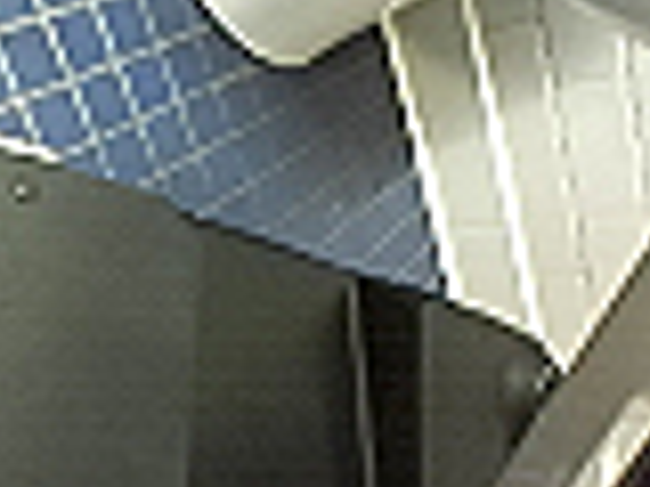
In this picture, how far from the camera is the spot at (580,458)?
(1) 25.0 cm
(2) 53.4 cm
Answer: 1
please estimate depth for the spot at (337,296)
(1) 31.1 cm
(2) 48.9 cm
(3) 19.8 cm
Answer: 2
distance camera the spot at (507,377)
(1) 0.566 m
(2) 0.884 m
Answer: 1
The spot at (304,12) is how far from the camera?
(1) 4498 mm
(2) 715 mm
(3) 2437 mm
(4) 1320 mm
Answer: 2
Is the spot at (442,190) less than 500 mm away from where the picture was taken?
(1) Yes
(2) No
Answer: 2
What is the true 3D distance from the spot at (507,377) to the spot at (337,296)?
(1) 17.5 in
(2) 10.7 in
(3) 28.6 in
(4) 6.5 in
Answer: 4
